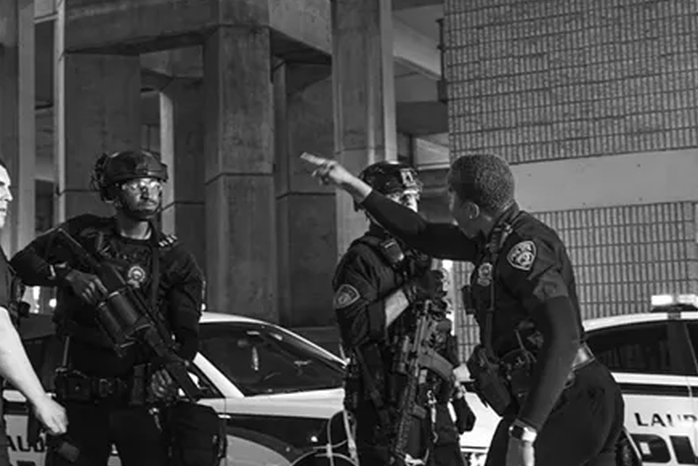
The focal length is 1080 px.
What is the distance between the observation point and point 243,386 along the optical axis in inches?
221

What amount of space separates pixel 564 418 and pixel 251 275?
1145 centimetres

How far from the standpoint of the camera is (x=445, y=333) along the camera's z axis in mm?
4191

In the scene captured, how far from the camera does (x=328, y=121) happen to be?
54.9 feet

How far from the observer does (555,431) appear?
124 inches

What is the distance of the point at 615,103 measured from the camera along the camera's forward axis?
36.2 ft

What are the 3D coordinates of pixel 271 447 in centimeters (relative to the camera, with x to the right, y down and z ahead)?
(-37, 102, 519)

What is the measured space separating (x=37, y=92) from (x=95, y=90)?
7.96 meters

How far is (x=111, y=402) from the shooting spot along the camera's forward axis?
406cm

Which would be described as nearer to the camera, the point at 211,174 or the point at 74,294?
the point at 74,294

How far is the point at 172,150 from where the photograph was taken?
62.6ft

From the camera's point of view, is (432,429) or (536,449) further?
(432,429)

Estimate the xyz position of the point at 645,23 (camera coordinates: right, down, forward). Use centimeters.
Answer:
(304, -215, 1091)

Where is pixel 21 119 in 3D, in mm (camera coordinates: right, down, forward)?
(-4230, -1461, 14554)

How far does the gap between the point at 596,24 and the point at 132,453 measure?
8431 millimetres

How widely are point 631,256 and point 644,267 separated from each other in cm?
18

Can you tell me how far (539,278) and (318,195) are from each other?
12892mm

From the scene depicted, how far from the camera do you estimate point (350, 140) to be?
1203cm

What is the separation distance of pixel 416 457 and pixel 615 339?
11.0ft

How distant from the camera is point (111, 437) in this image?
161 inches

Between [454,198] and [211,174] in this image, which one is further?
[211,174]

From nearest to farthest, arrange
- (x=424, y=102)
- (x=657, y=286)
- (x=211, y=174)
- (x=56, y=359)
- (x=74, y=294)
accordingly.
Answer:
(x=74, y=294) < (x=56, y=359) < (x=657, y=286) < (x=211, y=174) < (x=424, y=102)

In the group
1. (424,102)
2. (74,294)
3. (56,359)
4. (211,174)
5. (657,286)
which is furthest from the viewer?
(424,102)
